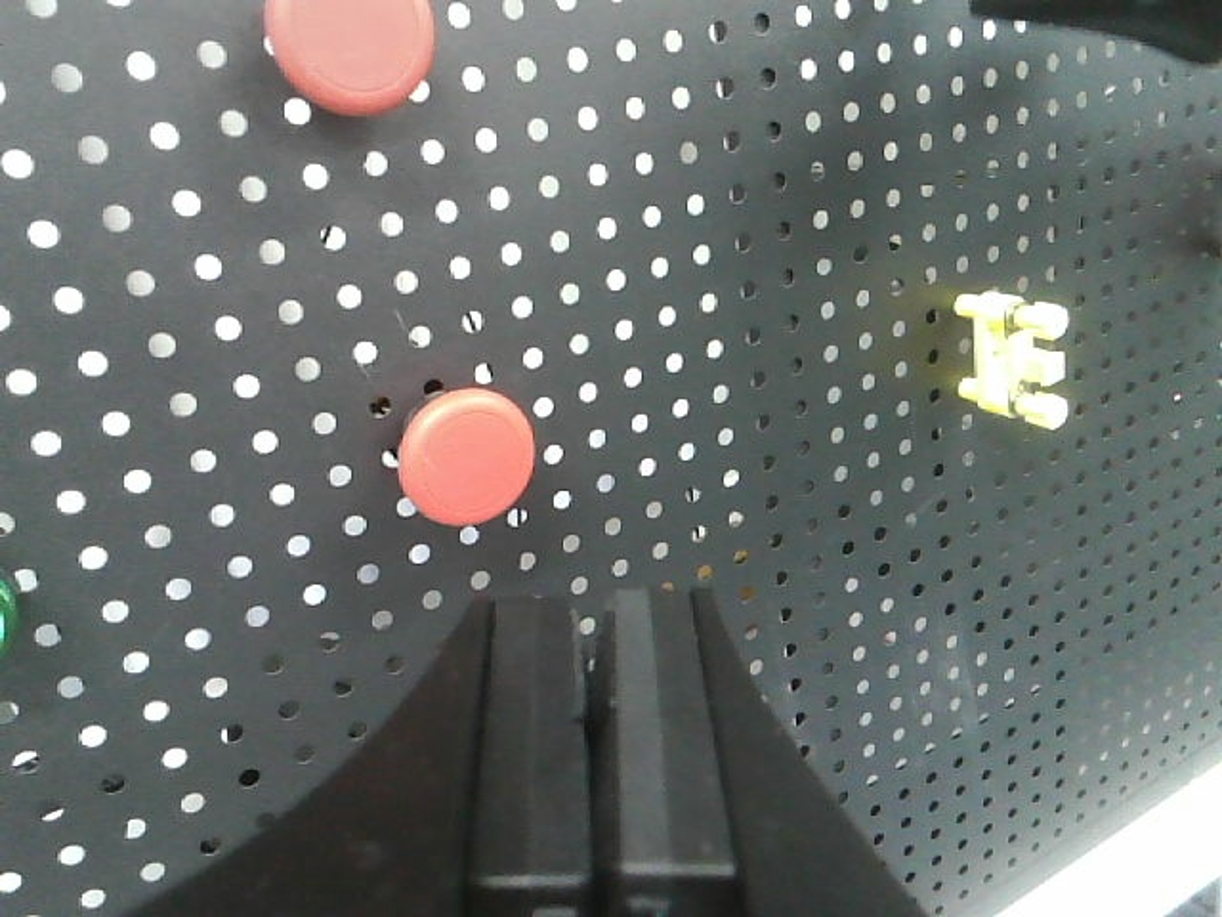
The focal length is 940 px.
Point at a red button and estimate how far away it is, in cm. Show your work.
Pixel: (468, 457)
Opposite edges: (436, 520), (497, 392)
Size in the image = √((497 − 436)² + (520 − 392)²) = 142 px
Physical size ≈ 3.8 cm
Distance = focal length × physical size ÷ size in the image = 940 × 3.8 ÷ 142 = 25.2 cm
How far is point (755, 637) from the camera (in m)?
0.347
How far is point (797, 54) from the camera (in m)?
0.292
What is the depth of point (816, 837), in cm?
7.2
